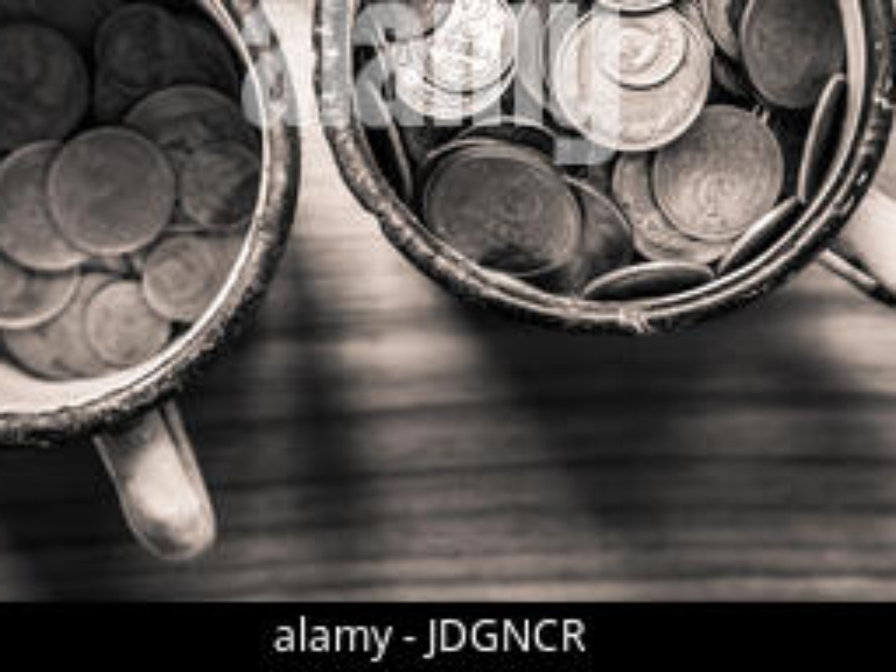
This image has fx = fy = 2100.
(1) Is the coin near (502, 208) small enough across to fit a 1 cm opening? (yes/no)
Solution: No
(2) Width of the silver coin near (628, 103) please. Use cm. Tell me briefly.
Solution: Something like 2.4 cm.
